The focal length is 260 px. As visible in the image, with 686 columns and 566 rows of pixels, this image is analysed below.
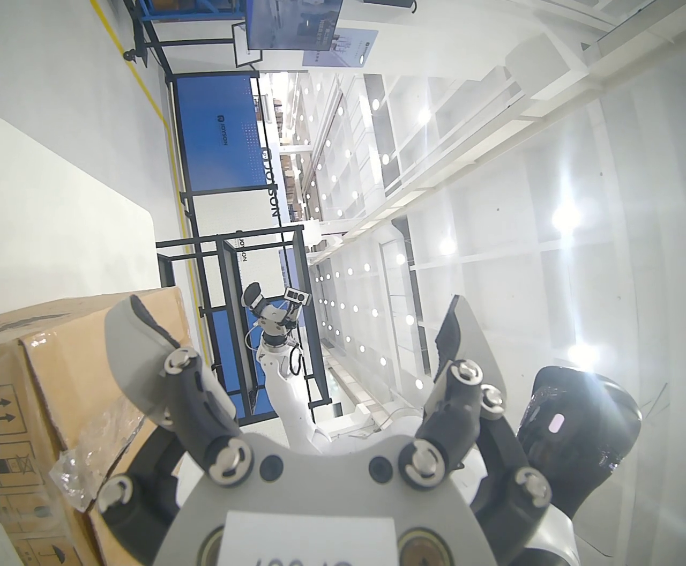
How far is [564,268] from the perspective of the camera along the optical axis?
12.902 ft

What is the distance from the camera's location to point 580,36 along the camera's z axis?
10.046 ft

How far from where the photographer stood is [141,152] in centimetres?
205.1

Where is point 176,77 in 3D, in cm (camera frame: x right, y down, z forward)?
(-178.9, -247.8, 285.1)

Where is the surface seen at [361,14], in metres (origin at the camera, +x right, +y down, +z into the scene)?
(0.351, -2.875, 2.518)

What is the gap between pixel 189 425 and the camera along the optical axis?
6.2 cm

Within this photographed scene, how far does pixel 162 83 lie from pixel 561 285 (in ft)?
20.27

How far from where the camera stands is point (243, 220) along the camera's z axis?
3.12 m

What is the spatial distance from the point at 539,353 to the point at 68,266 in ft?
18.71

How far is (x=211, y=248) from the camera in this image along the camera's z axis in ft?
9.85

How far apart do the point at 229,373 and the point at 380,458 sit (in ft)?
10.58

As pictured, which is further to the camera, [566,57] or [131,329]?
[566,57]

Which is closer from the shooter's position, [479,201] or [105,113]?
[105,113]

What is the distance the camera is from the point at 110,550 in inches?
6.46

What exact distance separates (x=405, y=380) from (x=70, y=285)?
6.69 meters

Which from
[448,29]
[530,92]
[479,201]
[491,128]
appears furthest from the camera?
[479,201]

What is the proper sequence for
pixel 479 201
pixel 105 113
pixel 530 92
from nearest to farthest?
pixel 105 113 < pixel 530 92 < pixel 479 201

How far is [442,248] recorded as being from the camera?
5676 millimetres

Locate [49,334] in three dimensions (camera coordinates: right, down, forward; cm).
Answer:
(-18.5, 3.1, 15.8)

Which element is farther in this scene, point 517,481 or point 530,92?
point 530,92

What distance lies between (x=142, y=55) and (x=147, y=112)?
1.520 feet

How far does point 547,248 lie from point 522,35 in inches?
121.23

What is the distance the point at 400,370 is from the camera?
6.31 m
